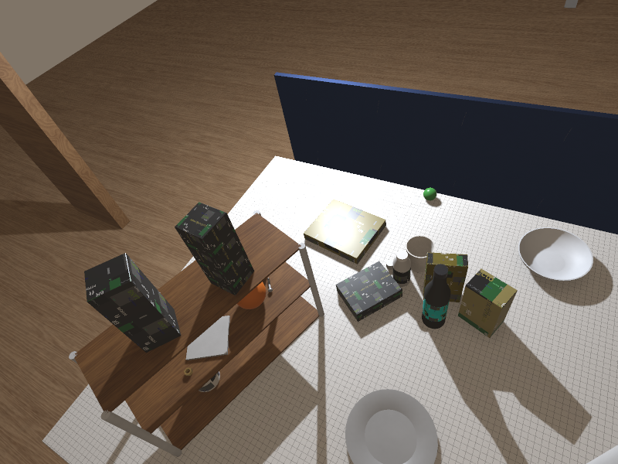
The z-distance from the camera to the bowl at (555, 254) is 1.112m.
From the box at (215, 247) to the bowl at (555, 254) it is 0.948m.
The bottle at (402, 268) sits 1.067m from the camera.
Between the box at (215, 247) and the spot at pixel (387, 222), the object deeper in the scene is the spot at pixel (387, 222).
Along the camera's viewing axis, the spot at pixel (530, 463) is 0.819m out.
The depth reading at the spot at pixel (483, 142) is 1.264m.
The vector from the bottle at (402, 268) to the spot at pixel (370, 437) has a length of 0.418m.
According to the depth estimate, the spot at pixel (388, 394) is 0.939m from the camera.
